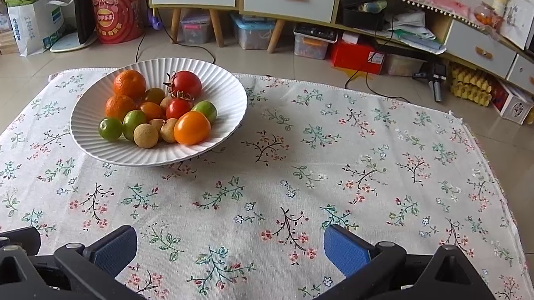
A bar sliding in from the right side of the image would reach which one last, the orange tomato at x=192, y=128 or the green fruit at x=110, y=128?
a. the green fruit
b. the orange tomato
a
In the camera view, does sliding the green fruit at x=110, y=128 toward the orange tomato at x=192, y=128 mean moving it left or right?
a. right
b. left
a
